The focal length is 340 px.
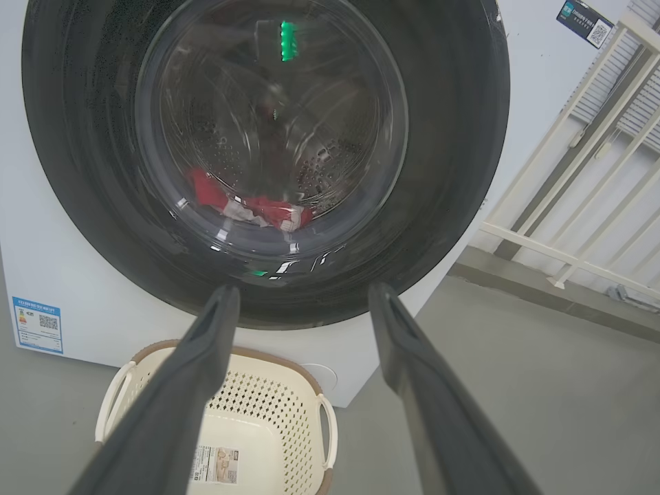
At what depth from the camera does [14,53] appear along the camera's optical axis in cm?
30.3

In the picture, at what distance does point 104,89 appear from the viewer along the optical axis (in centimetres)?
32.6

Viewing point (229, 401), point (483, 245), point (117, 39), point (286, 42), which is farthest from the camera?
point (483, 245)

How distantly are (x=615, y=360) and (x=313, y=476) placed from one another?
1.63 meters

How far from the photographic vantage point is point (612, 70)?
4.184 feet

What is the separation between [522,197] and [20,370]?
1824 mm

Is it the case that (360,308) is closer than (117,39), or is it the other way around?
(117,39)

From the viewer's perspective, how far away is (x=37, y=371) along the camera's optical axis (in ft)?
1.62

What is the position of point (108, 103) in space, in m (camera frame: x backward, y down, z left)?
(-0.334, -0.150, 0.229)

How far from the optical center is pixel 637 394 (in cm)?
128.8

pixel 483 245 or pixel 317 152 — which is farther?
pixel 483 245

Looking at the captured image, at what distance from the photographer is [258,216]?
516 millimetres

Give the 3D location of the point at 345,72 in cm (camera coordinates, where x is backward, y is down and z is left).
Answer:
(-39.0, -19.8, -1.7)

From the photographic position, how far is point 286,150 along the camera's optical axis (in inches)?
18.24

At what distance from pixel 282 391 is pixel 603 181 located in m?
1.66

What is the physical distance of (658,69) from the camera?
4.061 feet

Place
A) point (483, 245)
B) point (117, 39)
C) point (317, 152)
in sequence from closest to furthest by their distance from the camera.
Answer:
point (117, 39) → point (317, 152) → point (483, 245)

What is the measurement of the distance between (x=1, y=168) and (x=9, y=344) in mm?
343

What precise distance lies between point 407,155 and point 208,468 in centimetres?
53.8

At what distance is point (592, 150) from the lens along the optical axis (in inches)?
58.20

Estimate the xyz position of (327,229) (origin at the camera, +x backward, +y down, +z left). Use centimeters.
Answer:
(-48.3, -2.3, 0.4)

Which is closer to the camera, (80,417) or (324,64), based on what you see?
(324,64)

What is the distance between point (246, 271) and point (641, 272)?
214.9cm
